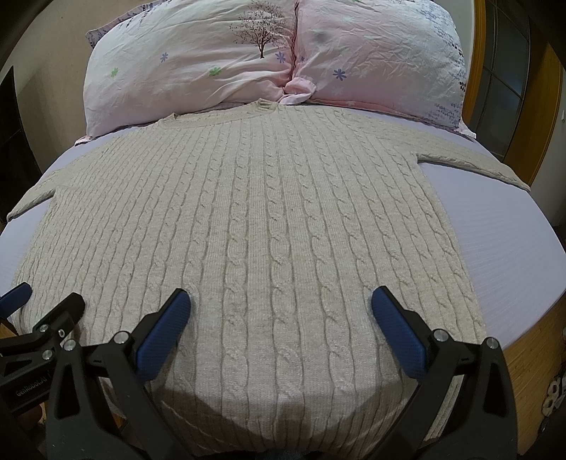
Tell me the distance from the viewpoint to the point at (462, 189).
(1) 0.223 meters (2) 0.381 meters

(1) 0.223 meters

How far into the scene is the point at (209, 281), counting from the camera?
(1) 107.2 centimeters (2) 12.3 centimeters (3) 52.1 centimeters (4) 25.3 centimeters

(2) 12.3 centimeters

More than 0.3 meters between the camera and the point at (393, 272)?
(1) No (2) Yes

(1) No

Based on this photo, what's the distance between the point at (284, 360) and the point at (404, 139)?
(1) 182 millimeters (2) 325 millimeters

(2) 325 millimeters

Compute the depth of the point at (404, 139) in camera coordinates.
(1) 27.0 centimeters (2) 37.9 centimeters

(1) 27.0 centimeters

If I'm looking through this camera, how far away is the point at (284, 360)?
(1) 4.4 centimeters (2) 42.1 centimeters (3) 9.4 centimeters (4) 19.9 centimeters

(3) 9.4 centimeters

